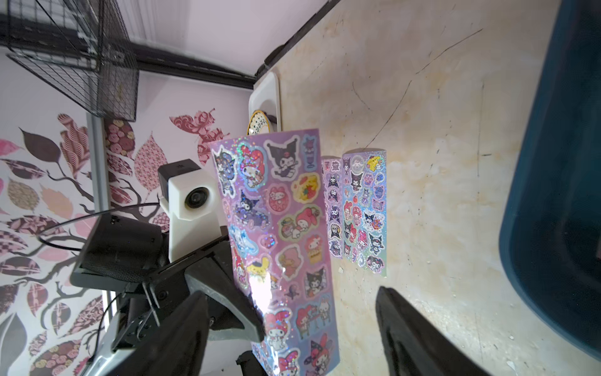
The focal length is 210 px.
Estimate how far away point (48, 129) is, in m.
0.533
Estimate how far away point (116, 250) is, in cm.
21.3
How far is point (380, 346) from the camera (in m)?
0.315
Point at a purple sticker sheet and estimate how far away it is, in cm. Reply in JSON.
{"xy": [268, 171], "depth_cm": 12.2}
